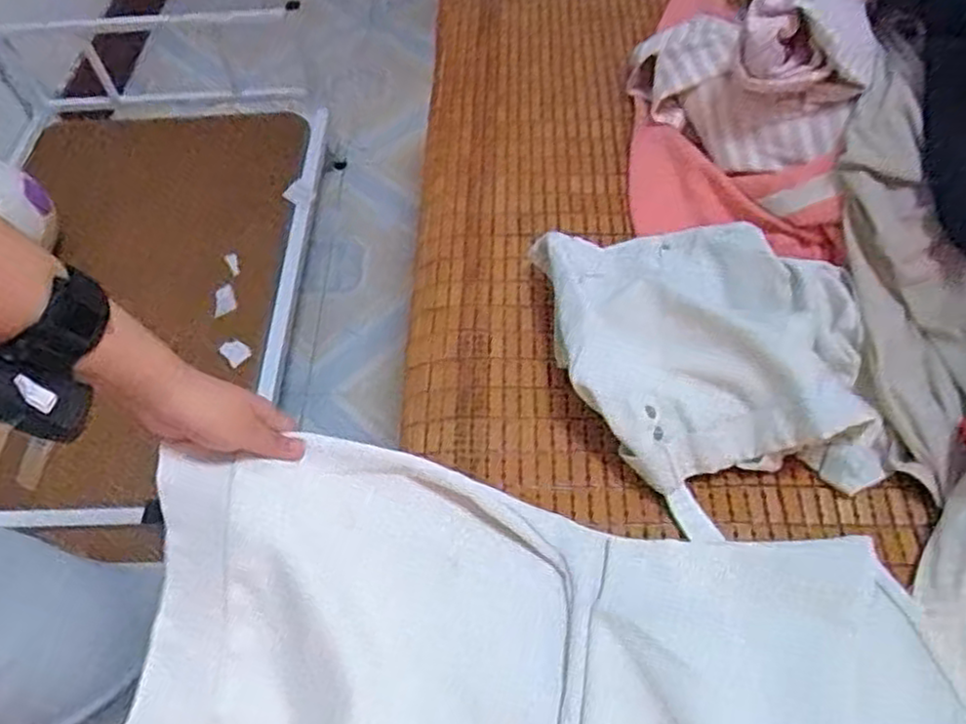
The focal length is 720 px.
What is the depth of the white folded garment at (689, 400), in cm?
62.9
